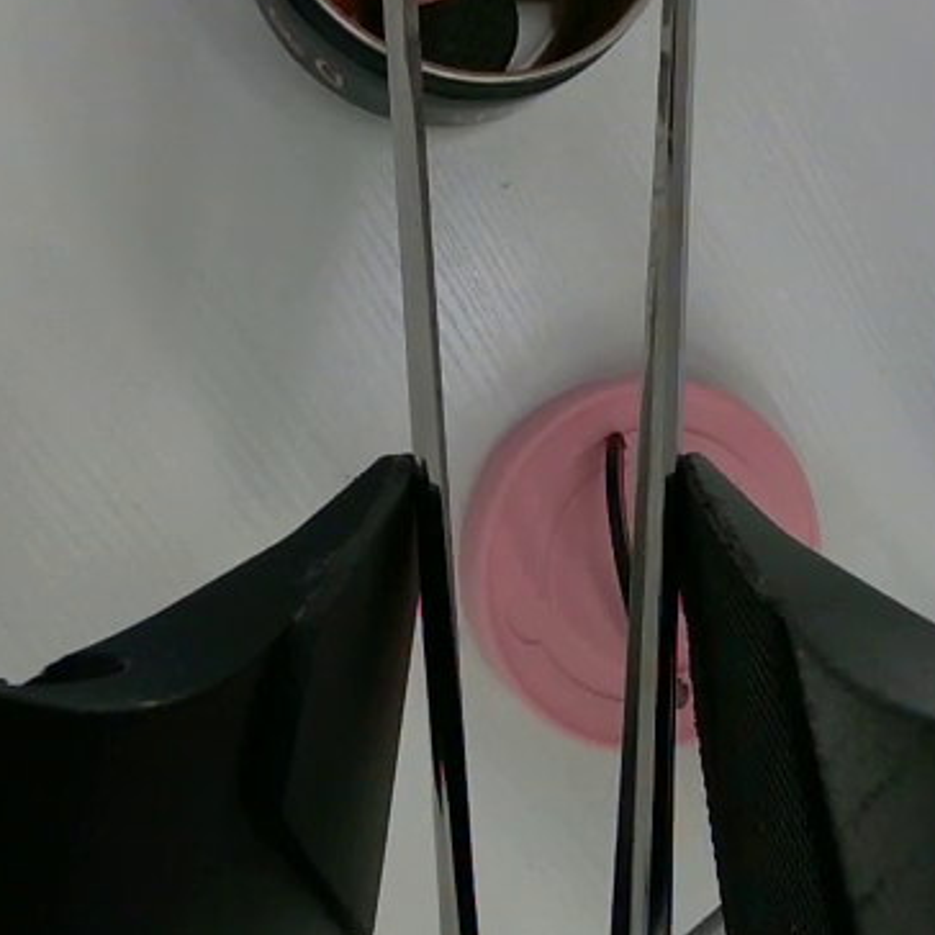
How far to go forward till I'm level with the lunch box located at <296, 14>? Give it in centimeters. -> 15.3 cm
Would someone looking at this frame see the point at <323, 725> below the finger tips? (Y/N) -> Y
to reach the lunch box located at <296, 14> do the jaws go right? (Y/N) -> N
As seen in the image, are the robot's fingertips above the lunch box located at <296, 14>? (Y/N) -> N
